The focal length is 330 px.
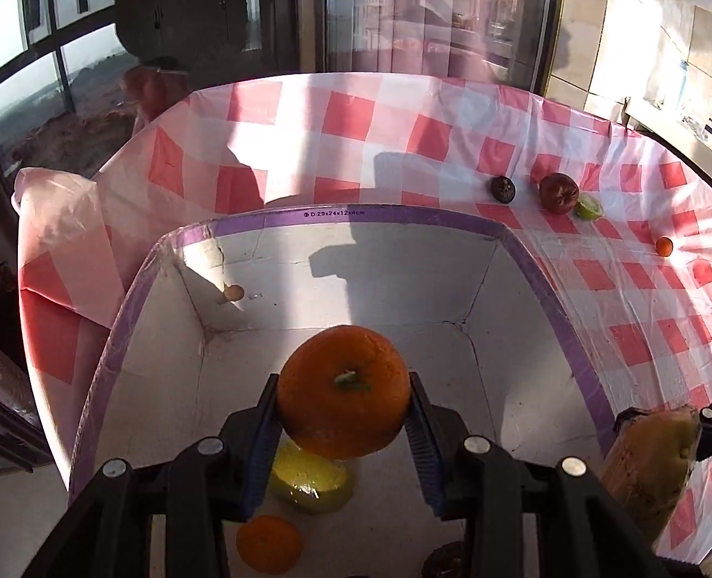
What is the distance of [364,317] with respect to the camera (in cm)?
29.2

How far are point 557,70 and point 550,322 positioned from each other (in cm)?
66.7

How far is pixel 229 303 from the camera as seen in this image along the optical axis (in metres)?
0.263

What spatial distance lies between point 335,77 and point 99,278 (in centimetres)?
32.5

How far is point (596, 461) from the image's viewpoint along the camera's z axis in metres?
0.128

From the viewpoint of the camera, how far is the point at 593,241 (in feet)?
1.367

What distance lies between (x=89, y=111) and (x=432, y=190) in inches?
76.31

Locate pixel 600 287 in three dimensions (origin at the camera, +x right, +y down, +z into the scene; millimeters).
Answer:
(318, -5, 351)

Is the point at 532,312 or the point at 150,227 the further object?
the point at 150,227

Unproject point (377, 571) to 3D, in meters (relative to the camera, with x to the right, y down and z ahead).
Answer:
(0.017, 0.188, 0.165)

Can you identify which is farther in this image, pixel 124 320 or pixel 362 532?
pixel 362 532

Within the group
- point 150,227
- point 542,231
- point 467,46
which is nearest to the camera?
point 150,227

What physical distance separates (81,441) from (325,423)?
12.7cm

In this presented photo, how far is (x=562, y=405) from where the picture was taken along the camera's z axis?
0.533 ft

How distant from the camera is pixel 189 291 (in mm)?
238

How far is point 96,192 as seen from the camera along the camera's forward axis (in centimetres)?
14.5

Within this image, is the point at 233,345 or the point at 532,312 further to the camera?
the point at 233,345

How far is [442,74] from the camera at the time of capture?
23.67 inches

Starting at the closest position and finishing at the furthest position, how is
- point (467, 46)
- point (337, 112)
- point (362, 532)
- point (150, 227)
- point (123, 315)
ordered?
point (123, 315), point (362, 532), point (150, 227), point (337, 112), point (467, 46)

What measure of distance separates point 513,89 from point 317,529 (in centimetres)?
54.0

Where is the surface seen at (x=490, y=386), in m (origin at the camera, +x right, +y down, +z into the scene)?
(0.111, 0.079, 0.252)

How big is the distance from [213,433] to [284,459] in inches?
2.73

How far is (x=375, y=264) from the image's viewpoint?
0.254m
